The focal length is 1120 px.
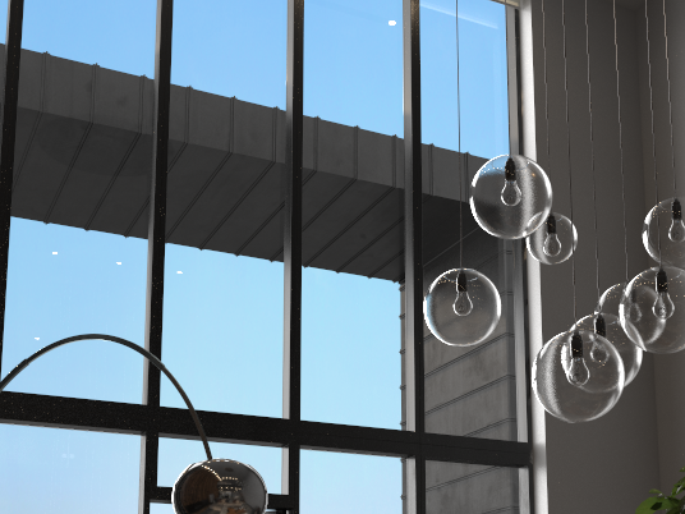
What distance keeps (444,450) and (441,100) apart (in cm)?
255

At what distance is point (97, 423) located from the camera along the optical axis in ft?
20.7

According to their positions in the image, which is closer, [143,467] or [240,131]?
[143,467]

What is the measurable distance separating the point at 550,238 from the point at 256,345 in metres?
3.66

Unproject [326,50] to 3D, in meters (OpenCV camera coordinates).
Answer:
(-0.09, -1.35, 7.92)

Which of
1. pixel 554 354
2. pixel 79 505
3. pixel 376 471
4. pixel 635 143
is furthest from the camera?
pixel 635 143

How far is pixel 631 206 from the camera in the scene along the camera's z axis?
27.1 ft

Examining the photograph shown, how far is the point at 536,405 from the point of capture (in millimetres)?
7463

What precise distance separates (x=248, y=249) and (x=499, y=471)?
219 centimetres

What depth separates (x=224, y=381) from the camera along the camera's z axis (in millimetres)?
6817

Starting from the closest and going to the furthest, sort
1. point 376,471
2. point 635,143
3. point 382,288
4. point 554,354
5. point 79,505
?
point 554,354
point 79,505
point 376,471
point 382,288
point 635,143

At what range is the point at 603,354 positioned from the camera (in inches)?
108

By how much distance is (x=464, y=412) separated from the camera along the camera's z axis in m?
7.42

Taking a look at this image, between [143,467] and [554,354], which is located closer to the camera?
[554,354]

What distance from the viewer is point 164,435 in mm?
6508

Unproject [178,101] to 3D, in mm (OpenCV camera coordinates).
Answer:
(-998, -928, 7331)

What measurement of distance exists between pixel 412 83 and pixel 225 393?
2.60 meters

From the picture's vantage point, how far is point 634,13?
8870 mm

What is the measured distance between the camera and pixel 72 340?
15.1 feet

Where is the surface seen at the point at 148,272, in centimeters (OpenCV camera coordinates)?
(-113, 11, 683)

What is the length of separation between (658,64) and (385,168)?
231 cm

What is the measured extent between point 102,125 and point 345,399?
7.14 ft

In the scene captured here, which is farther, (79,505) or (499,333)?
(499,333)
